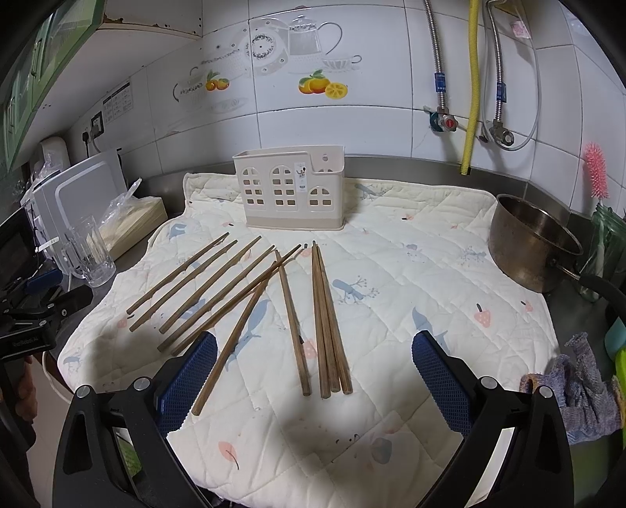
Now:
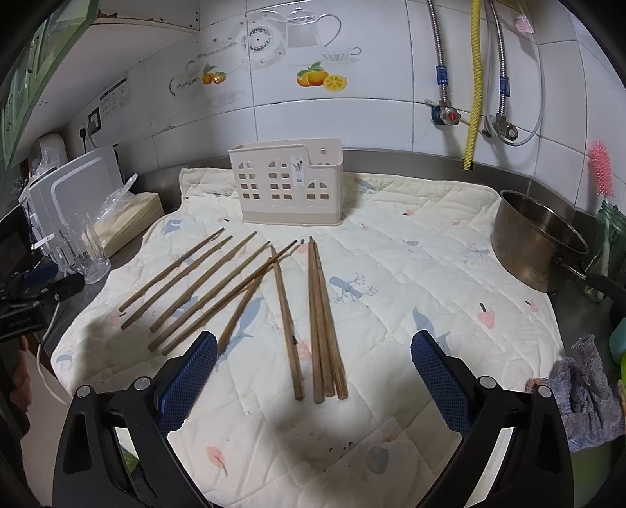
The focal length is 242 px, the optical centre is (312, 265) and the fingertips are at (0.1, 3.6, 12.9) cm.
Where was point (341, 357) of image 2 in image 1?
[345, 355]
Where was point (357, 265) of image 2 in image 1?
[358, 268]
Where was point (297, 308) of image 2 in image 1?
[302, 309]
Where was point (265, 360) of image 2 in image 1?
[273, 359]
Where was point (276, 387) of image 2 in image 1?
[284, 384]
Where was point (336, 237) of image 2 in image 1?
[338, 241]
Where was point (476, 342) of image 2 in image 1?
[473, 340]
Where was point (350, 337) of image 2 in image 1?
[353, 336]
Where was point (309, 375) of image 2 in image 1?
[316, 372]
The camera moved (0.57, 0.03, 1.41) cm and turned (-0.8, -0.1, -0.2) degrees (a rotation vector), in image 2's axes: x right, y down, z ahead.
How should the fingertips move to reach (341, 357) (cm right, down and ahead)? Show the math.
In image 1: (345, 355)
Lens distortion: small
Without the rotation = (345, 355) rotated by (0.8, 0.1, 0.2) degrees = (345, 351)
Disparity in y = 351 - 357 = -6 px, too small to triangulate
Depth by eye ≈ 20.8 cm
Right of the camera ≈ 2.6 cm
Down from the camera ≈ 8.5 cm
Offset = (right, down, depth) - fingertips = (2.6, 8.5, 20.8) - (0.1, 3.6, 12.9) = (2.5, 4.9, 7.9) cm
Between the fingers? no
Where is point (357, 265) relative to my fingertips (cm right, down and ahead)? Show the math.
In image 1: (358, 268)
Lens distortion: small
Without the rotation = (358, 268) rotated by (0.8, 0.1, 0.2) degrees = (358, 265)
Disparity in x = 358 - 357 = 1 px, too small to triangulate
Depth by eye ≈ 31.6 cm
Right of the camera = (x - centre x) * depth / focal length = (357 - 312) * 31.6 / 242 = 5.9 cm
Down from the camera = (y - centre y) * depth / focal length = (265 - 265) * 31.6 / 242 = 0.0 cm
Offset = (right, down, depth) - fingertips = (5.9, 0.0, 31.6) - (0.1, 3.6, 12.9) = (5.8, -3.6, 18.7) cm
Between the fingers? no
